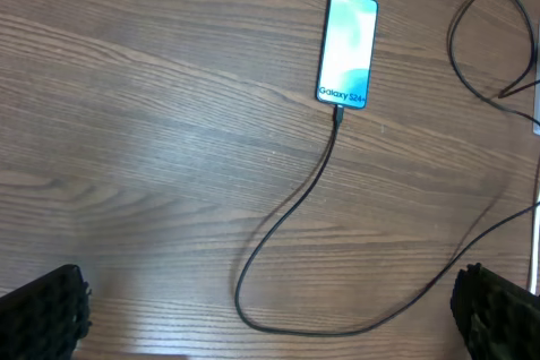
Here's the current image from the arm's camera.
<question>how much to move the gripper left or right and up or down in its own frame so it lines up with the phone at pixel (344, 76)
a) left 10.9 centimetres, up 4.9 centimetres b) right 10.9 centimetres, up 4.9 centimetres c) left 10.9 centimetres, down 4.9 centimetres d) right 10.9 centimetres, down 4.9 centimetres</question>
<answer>d</answer>
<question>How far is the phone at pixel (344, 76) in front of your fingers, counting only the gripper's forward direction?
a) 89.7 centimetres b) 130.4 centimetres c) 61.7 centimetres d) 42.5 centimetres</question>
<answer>d</answer>
